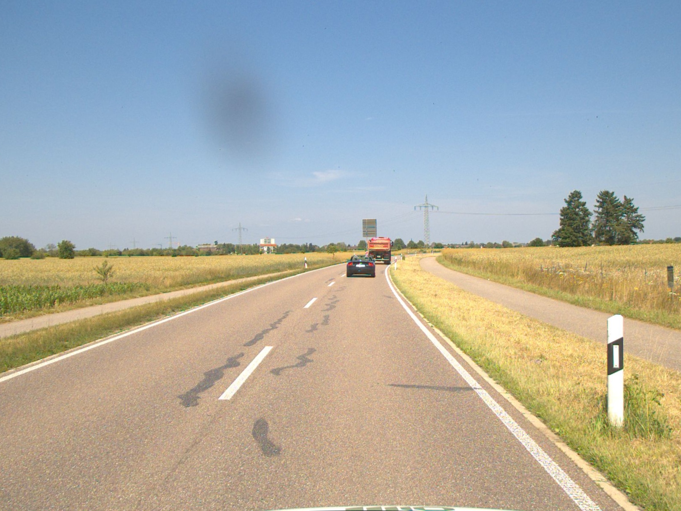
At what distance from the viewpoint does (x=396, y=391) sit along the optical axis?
25.1 feet

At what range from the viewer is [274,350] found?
10784 millimetres

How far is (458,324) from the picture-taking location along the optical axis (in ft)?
47.2

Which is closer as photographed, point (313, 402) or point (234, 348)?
point (313, 402)

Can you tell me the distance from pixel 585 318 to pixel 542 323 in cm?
332

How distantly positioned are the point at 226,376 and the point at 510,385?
347 centimetres

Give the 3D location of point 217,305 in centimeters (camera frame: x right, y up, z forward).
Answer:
(-343, -133, 1935)

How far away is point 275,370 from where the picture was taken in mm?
8952

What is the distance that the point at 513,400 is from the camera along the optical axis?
24.0 feet

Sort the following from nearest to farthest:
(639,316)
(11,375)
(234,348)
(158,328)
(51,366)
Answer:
(11,375), (51,366), (234,348), (158,328), (639,316)

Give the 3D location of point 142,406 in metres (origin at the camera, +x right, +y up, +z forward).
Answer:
(-1.97, -1.43, 6.93)

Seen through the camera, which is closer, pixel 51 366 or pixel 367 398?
pixel 367 398

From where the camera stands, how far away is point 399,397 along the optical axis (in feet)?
24.2

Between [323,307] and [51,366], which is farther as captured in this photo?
[323,307]

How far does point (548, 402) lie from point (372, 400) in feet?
5.87

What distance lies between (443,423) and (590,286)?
74.4 feet

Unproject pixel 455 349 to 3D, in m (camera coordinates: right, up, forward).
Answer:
(1.88, -1.46, 11.16)

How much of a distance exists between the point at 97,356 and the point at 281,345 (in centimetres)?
284

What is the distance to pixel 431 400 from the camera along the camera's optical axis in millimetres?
7252

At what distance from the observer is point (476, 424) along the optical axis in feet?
20.6

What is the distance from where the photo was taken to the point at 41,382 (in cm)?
814

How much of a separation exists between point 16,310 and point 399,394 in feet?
64.8

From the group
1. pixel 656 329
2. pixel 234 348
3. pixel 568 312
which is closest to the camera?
pixel 234 348
